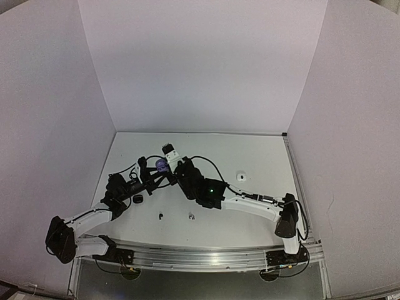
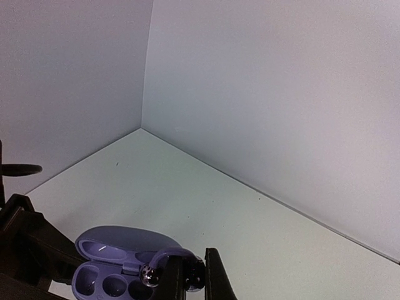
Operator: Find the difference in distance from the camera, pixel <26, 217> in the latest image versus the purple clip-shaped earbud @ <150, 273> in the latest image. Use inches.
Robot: ~1.1 inches
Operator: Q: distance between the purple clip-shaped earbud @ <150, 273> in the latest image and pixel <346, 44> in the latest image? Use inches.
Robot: ~20.8 inches
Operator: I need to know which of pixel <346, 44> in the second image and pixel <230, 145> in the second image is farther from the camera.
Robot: pixel <230, 145> in the second image
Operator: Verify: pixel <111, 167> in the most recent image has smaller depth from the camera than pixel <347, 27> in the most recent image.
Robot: no
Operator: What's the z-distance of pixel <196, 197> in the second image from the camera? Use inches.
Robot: ~22.6 inches
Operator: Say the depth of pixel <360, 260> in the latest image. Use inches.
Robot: ~17.7 inches
